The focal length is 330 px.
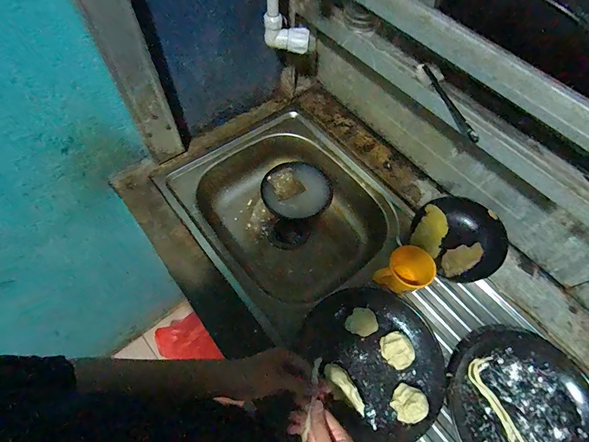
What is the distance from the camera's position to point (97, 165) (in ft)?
2.25

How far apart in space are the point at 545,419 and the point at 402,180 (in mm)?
520

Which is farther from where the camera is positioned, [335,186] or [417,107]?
[335,186]

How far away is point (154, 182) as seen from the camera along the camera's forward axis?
75.8 centimetres

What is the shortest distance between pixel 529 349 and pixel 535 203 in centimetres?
26.8

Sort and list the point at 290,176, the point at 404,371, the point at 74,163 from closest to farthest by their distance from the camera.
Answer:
the point at 404,371
the point at 74,163
the point at 290,176

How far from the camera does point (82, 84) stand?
558mm

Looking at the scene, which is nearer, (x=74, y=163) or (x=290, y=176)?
(x=74, y=163)

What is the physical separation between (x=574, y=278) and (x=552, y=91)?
0.40 metres

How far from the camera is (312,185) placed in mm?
867

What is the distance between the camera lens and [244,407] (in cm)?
43.8

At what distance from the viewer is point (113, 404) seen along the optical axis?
39.9 cm

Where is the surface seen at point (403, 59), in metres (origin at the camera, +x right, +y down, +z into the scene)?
(0.195, -0.288, 0.595)

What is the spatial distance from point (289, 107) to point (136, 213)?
47.9 cm

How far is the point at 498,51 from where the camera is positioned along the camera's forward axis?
0.45 meters

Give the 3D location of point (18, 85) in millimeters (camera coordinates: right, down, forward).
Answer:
(-414, -202, 499)

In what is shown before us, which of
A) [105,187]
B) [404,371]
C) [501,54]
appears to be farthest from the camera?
[105,187]

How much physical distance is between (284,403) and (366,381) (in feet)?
0.65

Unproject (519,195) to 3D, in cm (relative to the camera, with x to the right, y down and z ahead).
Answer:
(42.4, -4.9, 62.8)

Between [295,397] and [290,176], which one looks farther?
[290,176]

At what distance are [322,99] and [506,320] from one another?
664mm

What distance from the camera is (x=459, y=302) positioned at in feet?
2.20

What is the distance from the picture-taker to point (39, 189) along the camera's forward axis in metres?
0.65
